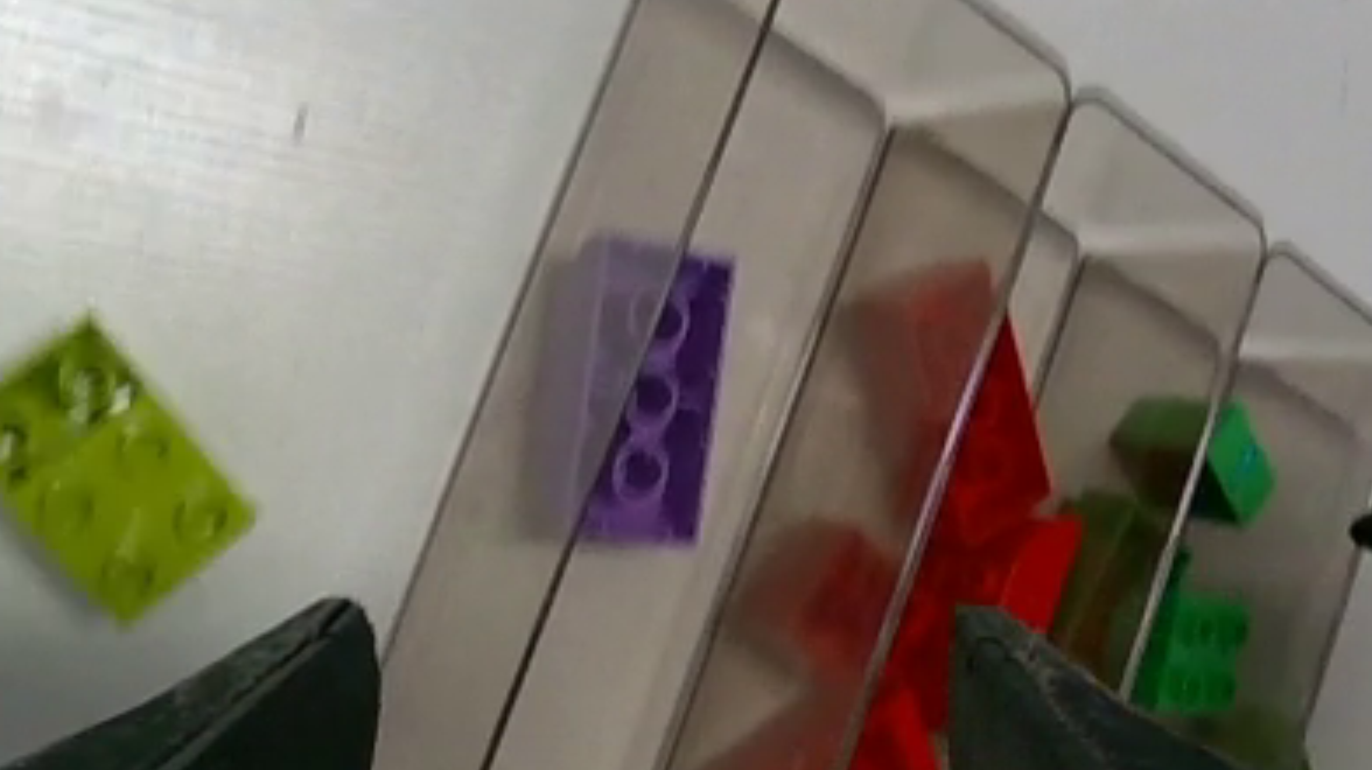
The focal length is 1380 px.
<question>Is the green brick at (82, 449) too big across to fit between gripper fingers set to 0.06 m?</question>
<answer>no</answer>
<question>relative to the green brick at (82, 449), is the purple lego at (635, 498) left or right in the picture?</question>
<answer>right</answer>
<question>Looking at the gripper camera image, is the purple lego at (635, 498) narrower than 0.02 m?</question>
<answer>no</answer>
